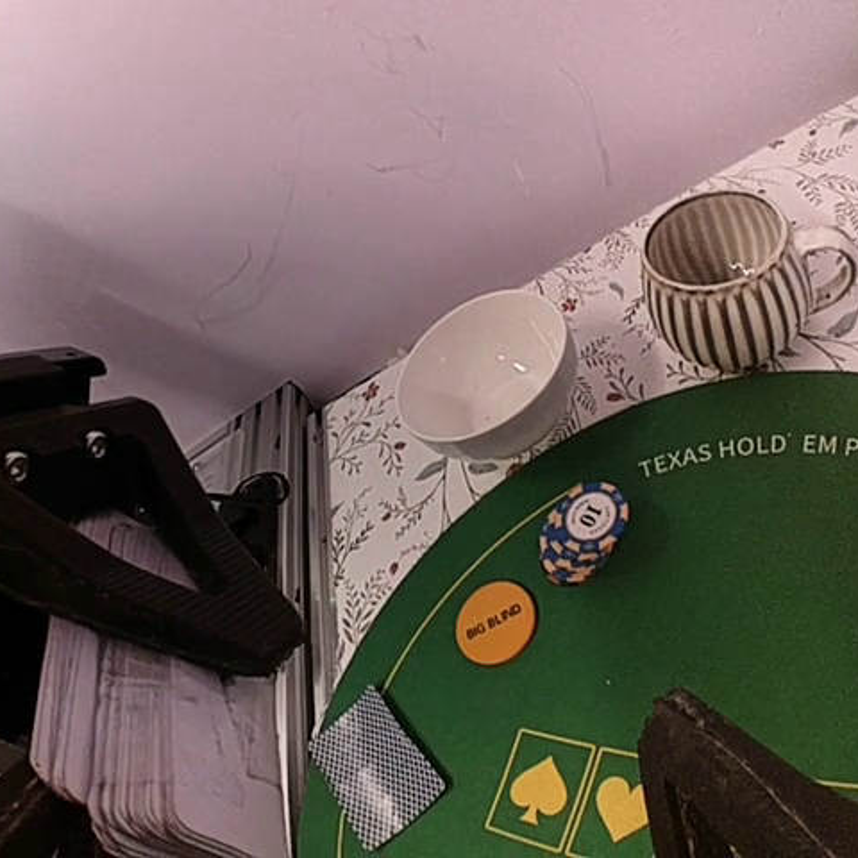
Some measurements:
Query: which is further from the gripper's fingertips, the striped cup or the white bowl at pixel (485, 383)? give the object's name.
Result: the white bowl
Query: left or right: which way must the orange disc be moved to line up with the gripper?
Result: left
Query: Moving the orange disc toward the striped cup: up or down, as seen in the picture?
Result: up
